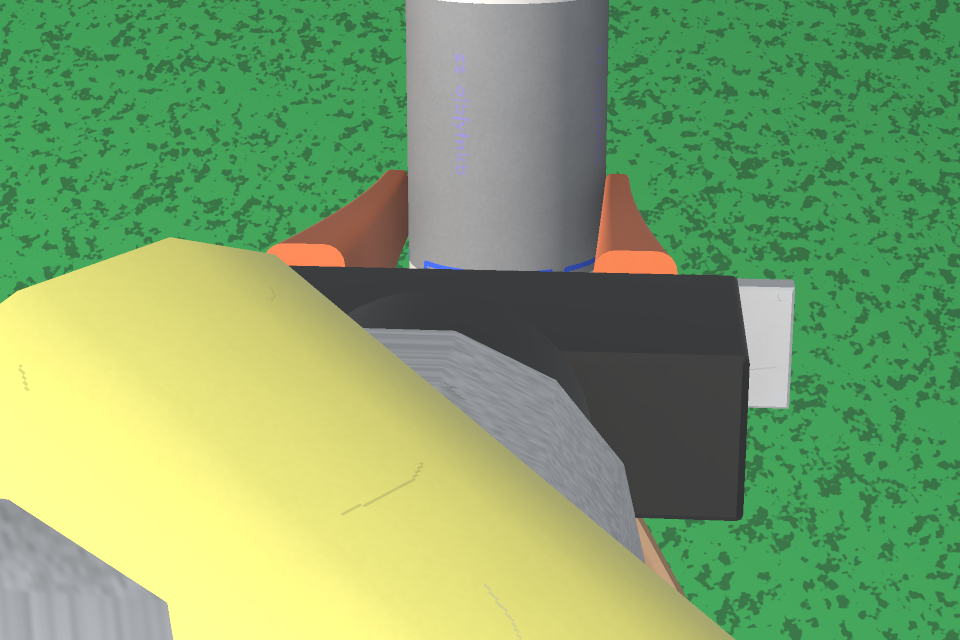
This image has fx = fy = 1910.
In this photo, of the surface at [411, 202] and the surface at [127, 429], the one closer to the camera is the surface at [127, 429].
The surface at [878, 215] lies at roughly 165 centimetres from the camera.
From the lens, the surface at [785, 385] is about 35 centimetres away.
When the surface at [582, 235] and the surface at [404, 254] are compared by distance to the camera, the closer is the surface at [582, 235].
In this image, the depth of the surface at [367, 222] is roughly 39 centimetres.
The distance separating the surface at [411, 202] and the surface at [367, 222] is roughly 5 centimetres.
